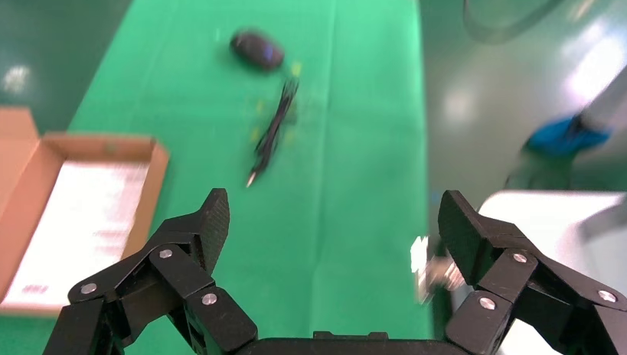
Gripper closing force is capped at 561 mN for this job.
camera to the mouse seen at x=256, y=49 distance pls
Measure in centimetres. 55.9
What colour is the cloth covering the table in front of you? The cloth is green.
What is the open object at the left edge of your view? It is an open cardboard box with a white sheet inside.
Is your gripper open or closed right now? Your gripper is open.
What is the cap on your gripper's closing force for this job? 561 mN
